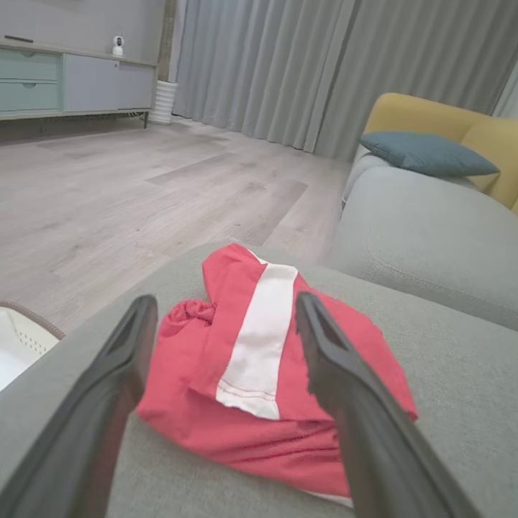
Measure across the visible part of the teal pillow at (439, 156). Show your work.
True span ≈ 63.0 cm
Edge pixels: (358, 140), (496, 168)
Span in pixels = √((496 − 358)² + (168 − 140)²) = 141 px
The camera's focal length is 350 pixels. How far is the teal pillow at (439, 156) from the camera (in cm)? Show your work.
Depth = focal length × true span ÷ span in pixels = 350 × 63.0 ÷ 141 = 156.4 cm
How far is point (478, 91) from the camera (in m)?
2.97
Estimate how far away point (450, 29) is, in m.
2.87
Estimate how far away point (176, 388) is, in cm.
22.7
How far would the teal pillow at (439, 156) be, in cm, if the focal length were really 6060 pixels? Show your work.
Depth = focal length × true span ÷ span in pixels = 6060 × 63.0 ÷ 141 = 2707.7 cm
